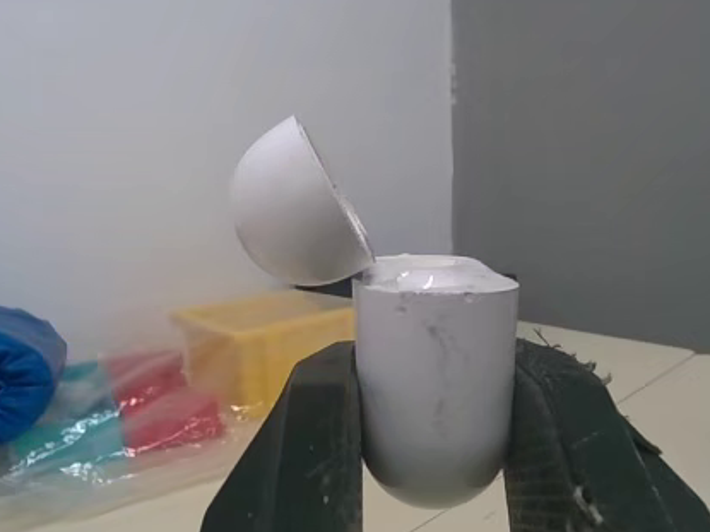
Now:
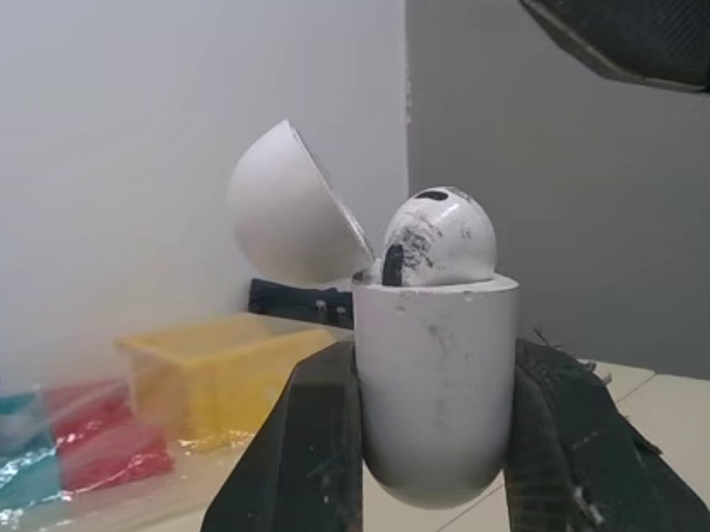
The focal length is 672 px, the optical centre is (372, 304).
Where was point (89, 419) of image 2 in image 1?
[149, 385]
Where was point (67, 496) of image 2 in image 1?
[130, 453]
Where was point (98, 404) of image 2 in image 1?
[156, 372]
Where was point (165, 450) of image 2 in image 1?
[218, 414]
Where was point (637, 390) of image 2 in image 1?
[671, 371]
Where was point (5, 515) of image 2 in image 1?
[76, 468]
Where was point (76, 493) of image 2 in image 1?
[138, 450]
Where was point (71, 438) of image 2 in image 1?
[132, 402]
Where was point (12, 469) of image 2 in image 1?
[81, 428]
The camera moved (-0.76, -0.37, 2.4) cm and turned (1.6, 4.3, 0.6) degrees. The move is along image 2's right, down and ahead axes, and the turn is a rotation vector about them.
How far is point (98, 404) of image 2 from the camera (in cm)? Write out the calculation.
Match in image 1: (156, 372)
Lens distortion: small
With the camera's turn undone = (156, 372) rotated by (-1.6, -4.3, -0.6) degrees = (99, 396)
Parallax in y = 396 - 404 = -8 px, too small to triangulate
Depth ~ 49.7 cm
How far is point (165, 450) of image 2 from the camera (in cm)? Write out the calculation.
Match in image 1: (218, 414)
Lens distortion: small
With the camera's turn undone = (218, 414) rotated by (-1.6, -4.3, -0.6) degrees = (164, 438)
Parallax in y = 438 - 450 = -12 px
Pixels from centre = 438 - 304 = 134 px
Depth = (focal length * move down - pixels from centre * move ahead) / parallax = (672 * (-0.37) - 134 * 2.4) / (-12) = (-248.64 - 321.6) / (-12) = -570.24 / (-12) = 47.5 cm
